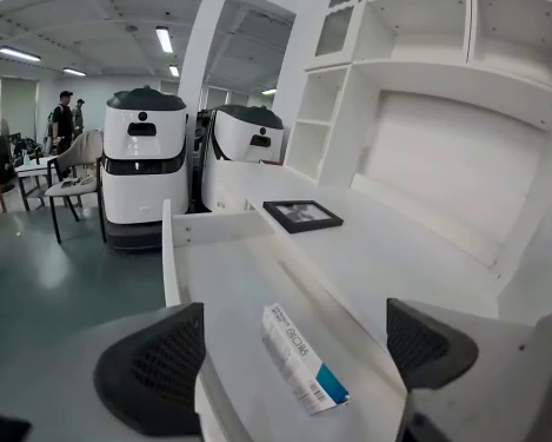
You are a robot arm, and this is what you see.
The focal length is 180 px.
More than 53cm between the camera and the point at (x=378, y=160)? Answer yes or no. Yes
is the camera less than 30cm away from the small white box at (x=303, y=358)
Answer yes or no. Yes
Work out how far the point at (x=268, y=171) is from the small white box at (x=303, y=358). 70.6cm
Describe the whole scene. A gripper with two black, textured fingertips is over an open white drawer holding a slim white and blue box. A black picture frame lies on the white desk beside it, with empty shelves above. Behind are two white and black machines, a chair and people standing in a large room with a green floor.
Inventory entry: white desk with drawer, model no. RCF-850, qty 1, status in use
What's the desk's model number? The desk's model number is RCF-850.
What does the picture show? It shows a gripper's view of an open white desk drawer with a small white and blue box inside, in a large indoor room.
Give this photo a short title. White box in an open drawer
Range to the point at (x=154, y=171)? 98.4cm
